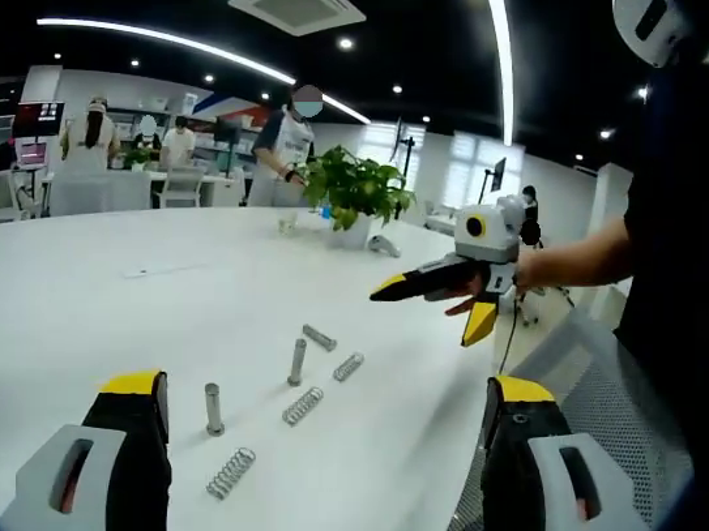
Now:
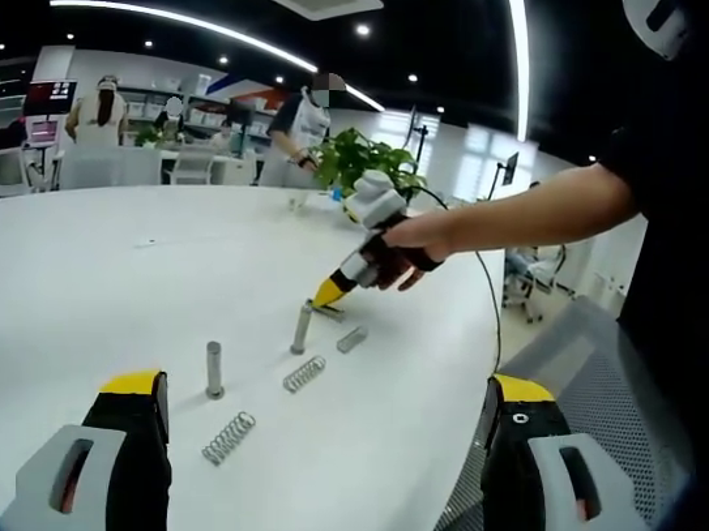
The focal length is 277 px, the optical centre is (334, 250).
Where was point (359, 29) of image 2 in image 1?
[342, 42]
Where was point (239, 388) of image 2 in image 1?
[239, 423]
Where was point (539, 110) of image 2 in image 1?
[525, 113]
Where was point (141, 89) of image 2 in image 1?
[129, 109]
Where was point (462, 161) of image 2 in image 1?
[450, 169]
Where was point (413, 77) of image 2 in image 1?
[397, 88]
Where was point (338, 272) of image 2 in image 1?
moved
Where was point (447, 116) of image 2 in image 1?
[432, 125]
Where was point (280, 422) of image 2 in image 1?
[281, 455]
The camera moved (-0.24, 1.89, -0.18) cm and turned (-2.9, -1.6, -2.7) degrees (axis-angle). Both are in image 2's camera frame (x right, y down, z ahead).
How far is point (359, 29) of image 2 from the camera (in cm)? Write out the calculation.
In image 1: (342, 42)
Lens distortion: too large to triangulate
Depth: about 282.8 cm
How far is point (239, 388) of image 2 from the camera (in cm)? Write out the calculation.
In image 1: (239, 423)
Lens distortion: too large to triangulate
Depth: about 22.1 cm
